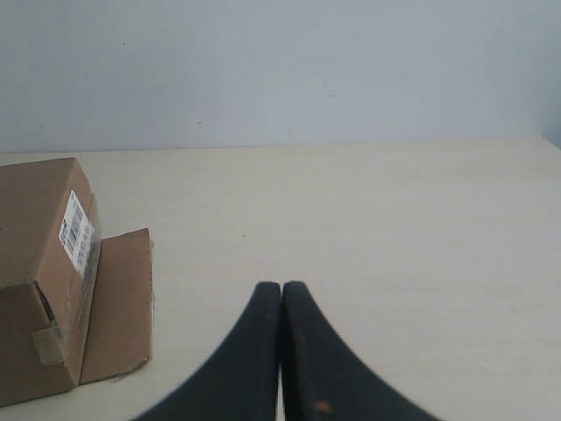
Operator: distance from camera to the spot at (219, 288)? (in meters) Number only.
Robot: 0.419
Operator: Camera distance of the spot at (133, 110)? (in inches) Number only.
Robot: 26.6
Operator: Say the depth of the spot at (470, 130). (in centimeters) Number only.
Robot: 70.1
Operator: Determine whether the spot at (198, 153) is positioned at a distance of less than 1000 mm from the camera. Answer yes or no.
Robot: Yes.
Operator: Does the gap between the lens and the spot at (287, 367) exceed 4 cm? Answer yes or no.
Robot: Yes.
